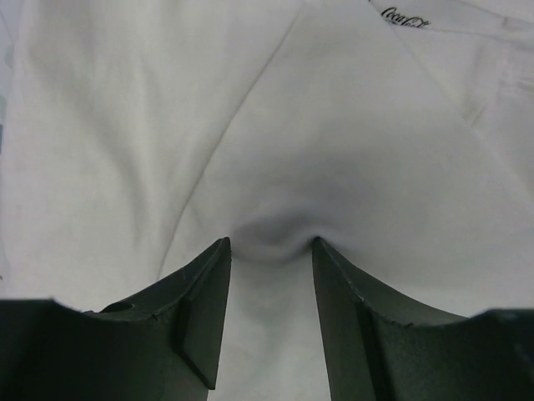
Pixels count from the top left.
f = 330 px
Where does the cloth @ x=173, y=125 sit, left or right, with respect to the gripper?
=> Left.
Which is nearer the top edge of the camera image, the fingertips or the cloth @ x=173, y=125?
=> The cloth @ x=173, y=125.
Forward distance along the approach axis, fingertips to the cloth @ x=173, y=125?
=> ~0.042 metres.
